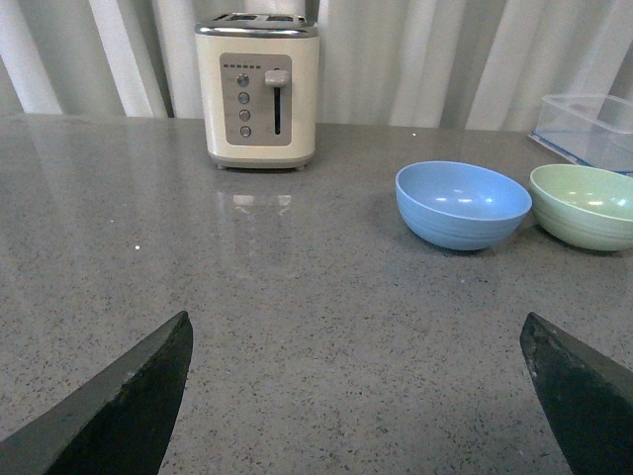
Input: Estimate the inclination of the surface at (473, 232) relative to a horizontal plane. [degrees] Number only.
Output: 74
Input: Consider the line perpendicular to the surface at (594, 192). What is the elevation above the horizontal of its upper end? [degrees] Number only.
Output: 33
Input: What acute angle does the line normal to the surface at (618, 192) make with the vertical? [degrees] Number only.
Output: 60
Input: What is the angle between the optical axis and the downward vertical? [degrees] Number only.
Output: 58
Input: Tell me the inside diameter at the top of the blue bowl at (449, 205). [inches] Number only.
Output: 4.9
